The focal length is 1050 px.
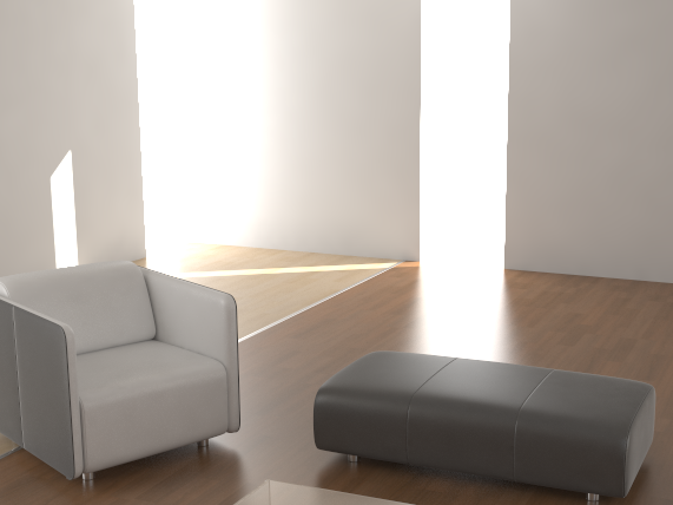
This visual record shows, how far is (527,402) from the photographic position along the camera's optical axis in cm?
396

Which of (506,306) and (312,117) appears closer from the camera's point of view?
(506,306)

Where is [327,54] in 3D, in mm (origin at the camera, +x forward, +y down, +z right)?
(8346, -1566, -71)

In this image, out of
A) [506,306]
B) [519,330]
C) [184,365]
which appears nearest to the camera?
[184,365]

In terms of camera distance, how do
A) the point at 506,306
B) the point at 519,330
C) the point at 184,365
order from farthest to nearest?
the point at 506,306
the point at 519,330
the point at 184,365

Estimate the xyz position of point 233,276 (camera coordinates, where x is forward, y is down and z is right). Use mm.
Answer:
(7837, 180, -756)

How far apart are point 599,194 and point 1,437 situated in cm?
463

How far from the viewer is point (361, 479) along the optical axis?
414 centimetres

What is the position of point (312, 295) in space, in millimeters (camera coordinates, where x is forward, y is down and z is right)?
(7219, 296, -159)

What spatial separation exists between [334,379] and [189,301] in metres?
0.75

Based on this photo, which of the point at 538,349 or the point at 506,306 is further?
the point at 506,306

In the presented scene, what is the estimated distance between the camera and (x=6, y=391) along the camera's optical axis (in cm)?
444

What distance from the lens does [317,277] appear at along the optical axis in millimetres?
7767

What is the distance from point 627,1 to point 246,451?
4.53 m

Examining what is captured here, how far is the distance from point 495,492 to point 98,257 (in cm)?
482

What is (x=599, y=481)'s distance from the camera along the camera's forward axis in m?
3.76

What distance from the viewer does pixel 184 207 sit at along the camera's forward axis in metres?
9.20

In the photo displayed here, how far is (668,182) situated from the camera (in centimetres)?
735

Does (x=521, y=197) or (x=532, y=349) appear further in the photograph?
(x=521, y=197)

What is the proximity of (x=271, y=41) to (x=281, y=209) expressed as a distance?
1.37 metres

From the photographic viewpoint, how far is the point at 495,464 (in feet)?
12.9

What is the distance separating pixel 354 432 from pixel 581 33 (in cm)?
433

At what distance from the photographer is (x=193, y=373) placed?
4.34 metres
